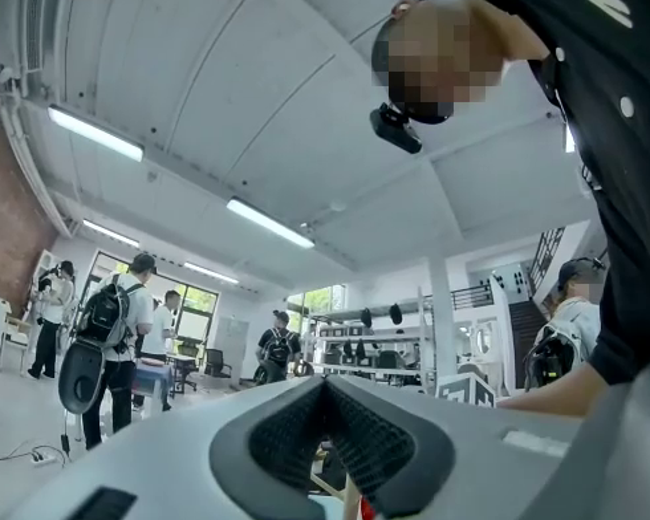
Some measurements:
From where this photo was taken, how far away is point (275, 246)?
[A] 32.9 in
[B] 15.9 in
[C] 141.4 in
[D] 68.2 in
[C] 141.4 in
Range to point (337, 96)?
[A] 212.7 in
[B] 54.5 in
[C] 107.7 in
[B] 54.5 in
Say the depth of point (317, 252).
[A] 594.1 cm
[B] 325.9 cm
[B] 325.9 cm
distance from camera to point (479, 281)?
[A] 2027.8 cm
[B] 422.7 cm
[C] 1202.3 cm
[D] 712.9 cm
[D] 712.9 cm
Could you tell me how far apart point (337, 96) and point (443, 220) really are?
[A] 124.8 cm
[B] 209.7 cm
[B] 209.7 cm
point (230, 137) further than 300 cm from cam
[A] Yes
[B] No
[B] No
